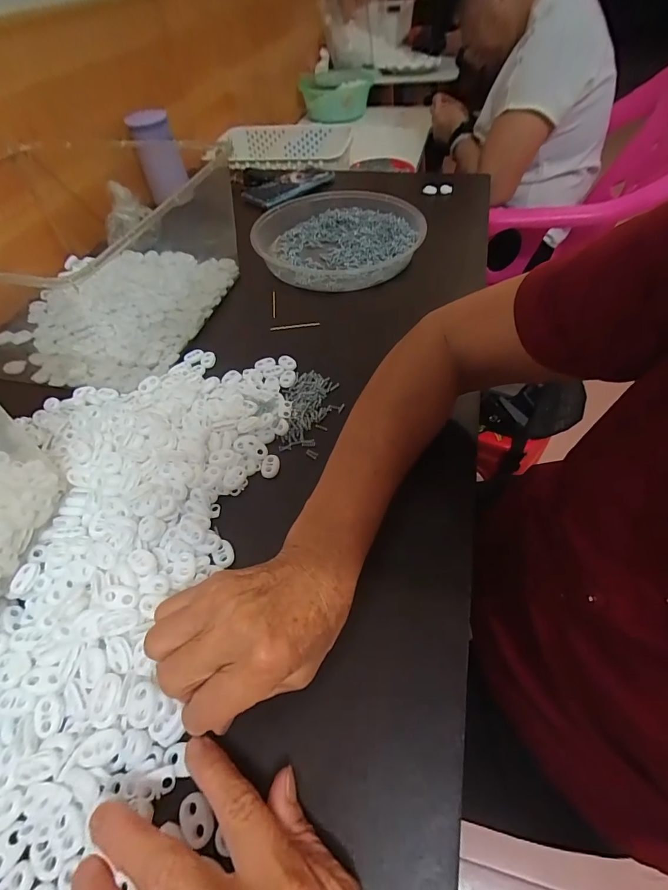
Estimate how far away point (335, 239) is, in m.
0.537
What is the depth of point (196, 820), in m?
0.204
